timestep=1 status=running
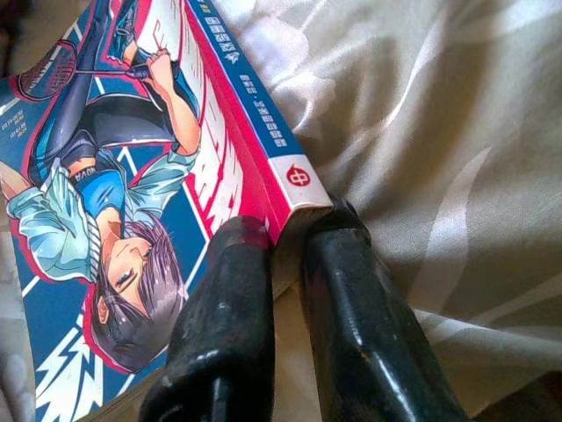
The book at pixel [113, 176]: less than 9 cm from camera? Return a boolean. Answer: false
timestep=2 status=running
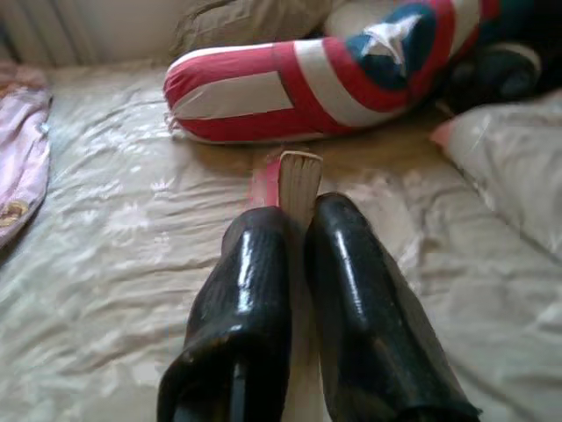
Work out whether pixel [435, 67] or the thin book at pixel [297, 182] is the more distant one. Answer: pixel [435, 67]
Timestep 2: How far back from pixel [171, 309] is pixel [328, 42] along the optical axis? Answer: 24.5 cm
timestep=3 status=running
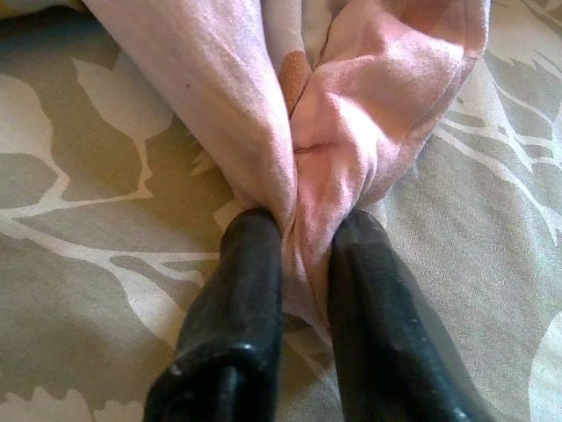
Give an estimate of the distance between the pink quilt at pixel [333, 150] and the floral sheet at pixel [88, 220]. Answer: 6.5 cm
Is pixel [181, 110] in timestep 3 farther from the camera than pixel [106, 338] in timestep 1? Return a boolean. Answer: false
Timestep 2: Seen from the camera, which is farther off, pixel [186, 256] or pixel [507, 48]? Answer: pixel [507, 48]
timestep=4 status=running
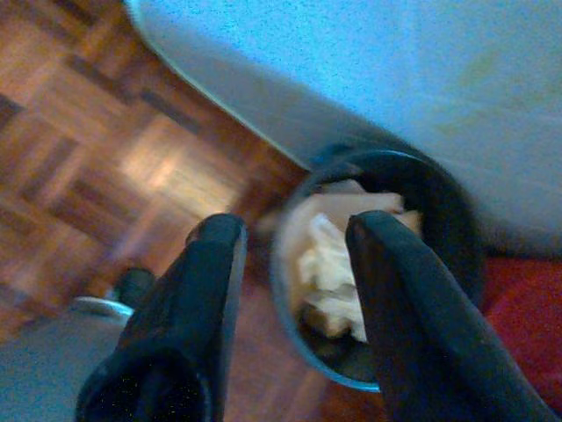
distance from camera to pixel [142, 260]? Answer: 62.8 cm
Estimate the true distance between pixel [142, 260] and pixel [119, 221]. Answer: 7.8 cm
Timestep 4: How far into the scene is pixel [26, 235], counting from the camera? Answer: 58.8 cm
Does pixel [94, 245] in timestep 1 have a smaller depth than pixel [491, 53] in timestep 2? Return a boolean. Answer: true
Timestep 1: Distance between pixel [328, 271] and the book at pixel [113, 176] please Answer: 12.6 cm
